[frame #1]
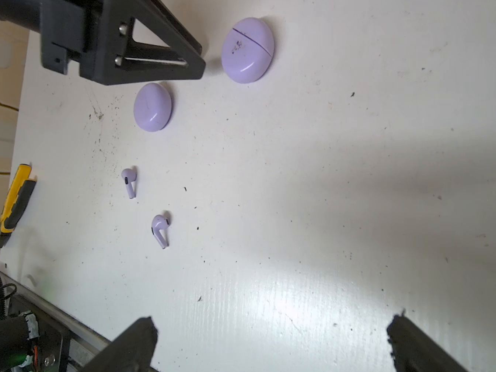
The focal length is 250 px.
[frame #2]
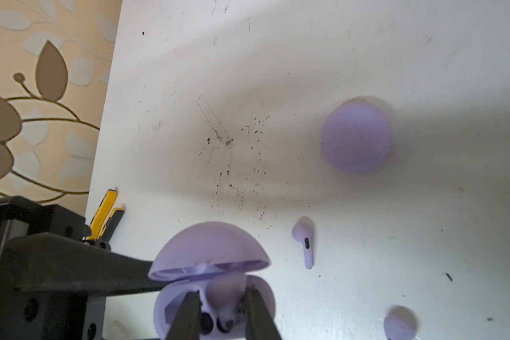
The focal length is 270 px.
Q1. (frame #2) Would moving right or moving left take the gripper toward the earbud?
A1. Right.

